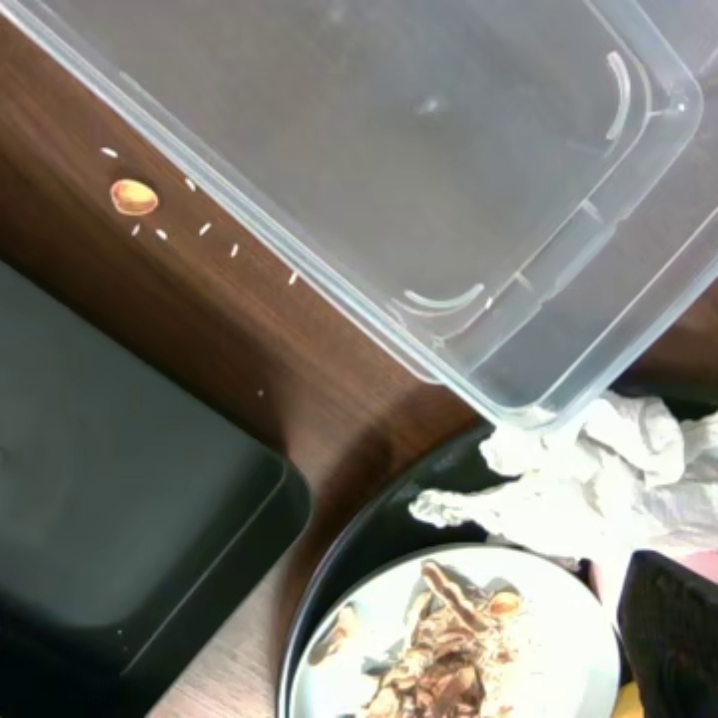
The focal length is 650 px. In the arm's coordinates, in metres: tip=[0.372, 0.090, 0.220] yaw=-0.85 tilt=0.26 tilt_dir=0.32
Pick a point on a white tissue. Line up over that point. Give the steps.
White tissue: pixel (637, 479)
Where the gripper would land: (264, 328)
Error right in the picture ≈ 0.181 m
Error up in the picture ≈ -0.070 m
Picture right, in the arm's axes = (cos(yaw), sin(yaw)) = (cos(-0.85), sin(-0.85)) = (0.660, -0.751)
Picture up, in the arm's axes = (-sin(yaw), cos(yaw)) = (0.751, 0.660)
Move = error right · picture right + error up · picture up = 0.181 · (0.660, -0.751) + (-0.070) · (0.751, 0.660) = (0.067, -0.182) m
Target = tip + move = (0.372, 0.090) + (0.067, -0.182) = (0.439, -0.092) m
Distance to move = √(0.067² + (-0.182)²) = 0.194 m
Lined up before the move (within 0.02 m)? 0.194 ≥ 0.02, so no
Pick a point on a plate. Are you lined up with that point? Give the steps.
Plate: pixel (571, 665)
Where the gripper would land: (264, 328)
Error right in the picture ≈ 0.173 m
Error up in the picture ≈ -0.193 m
Picture right, in the arm's axes = (cos(yaw), sin(yaw)) = (cos(-0.85), sin(-0.85)) = (0.660, -0.751)
Picture up, in the arm's axes = (-sin(yaw), cos(yaw)) = (0.751, 0.660)
Move = error right · picture right + error up · picture up = 0.173 · (0.660, -0.751) + (-0.193) · (0.751, 0.660) = (-0.031, -0.257) m
Target = tip + move = (0.372, 0.090) + (-0.031, -0.257) = (0.341, -0.167) m
Distance to move = √((-0.031)² + (-0.257)²) = 0.259 m
Lined up (within 0.02 m)? 0.259 ≥ 0.02, so no
